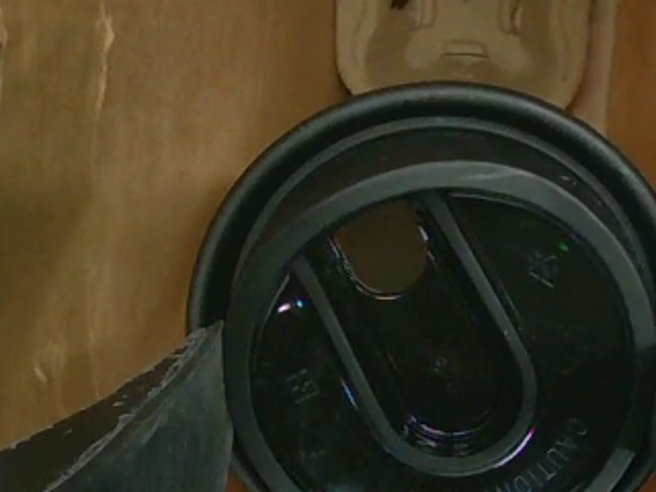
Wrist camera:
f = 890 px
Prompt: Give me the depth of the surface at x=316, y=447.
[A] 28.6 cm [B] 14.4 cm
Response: B

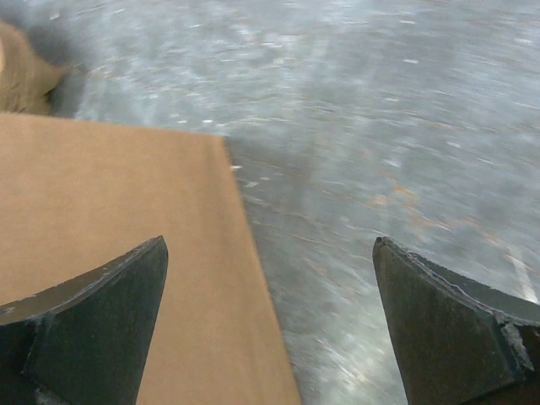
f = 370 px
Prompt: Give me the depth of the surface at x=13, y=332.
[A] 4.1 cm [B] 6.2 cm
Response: B

